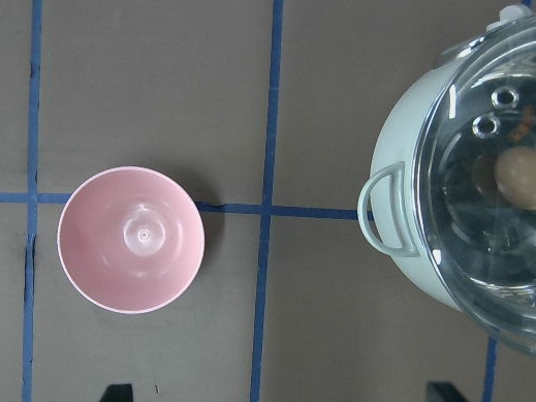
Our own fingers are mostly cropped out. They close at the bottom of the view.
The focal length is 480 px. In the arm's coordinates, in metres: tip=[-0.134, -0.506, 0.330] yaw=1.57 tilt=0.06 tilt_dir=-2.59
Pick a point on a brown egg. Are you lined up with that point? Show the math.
Brown egg: at (527, 180)
Going straight down, the gripper lands at: (261, 261)
Error right in the image: about 0.235 m
Error up in the image: about 0.078 m
Image right, in the arm's axes = (cos(yaw), sin(yaw)) = (cos(1.57), sin(1.57)) = (0.001, 1.000)
Image up, in the arm's axes = (-sin(yaw), cos(yaw)) = (-1.000, 0.001)
Move = error right * image right + error up * image up = 0.235 * (0.001, 1.000) + 0.078 * (-1.000, 0.001) = (-0.078, 0.235) m
Goal = tip + move = (-0.134, -0.506) + (-0.078, 0.235) = (-0.212, -0.271) m
Distance to move = sqrt((-0.078)^2 + 0.235^2) = 0.248 m
Lined up (within 0.02 m)? 0.248 >= 0.02, so no
